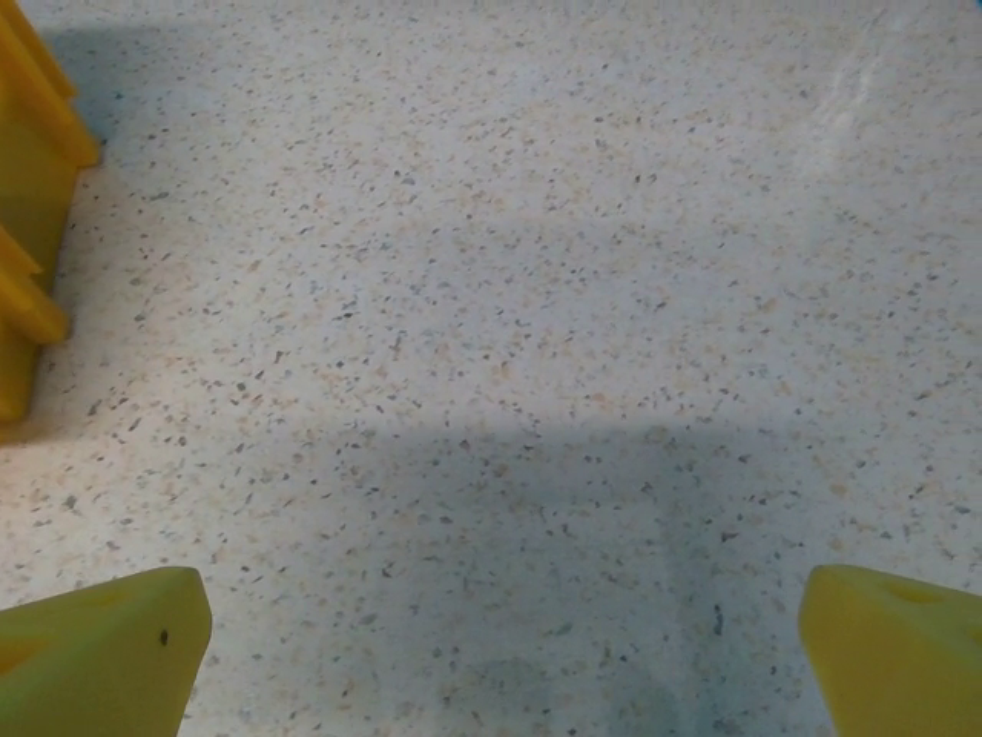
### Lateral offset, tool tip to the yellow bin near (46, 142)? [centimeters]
left 17.3 cm

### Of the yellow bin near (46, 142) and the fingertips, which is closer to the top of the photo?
the yellow bin near (46, 142)

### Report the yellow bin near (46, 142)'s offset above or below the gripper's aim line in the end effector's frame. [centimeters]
up 5.1 cm

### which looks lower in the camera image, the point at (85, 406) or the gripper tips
the gripper tips

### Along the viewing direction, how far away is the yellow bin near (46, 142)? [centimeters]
22.7 cm

